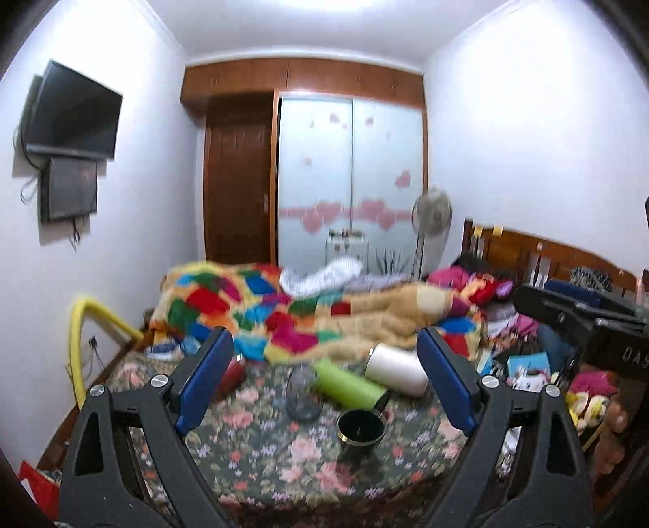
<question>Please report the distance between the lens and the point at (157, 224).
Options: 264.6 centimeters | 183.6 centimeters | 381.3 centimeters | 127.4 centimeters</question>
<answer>183.6 centimeters</answer>
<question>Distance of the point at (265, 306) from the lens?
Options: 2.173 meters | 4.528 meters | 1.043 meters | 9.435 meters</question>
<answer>1.043 meters</answer>
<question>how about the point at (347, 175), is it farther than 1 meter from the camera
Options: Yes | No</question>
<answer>Yes</answer>
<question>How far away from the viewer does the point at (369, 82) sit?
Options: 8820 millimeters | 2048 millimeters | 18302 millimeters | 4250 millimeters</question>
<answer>2048 millimeters</answer>
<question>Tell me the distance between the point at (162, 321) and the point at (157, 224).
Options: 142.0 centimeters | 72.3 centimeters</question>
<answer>142.0 centimeters</answer>
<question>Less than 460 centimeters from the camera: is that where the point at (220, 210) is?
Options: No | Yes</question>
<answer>Yes</answer>
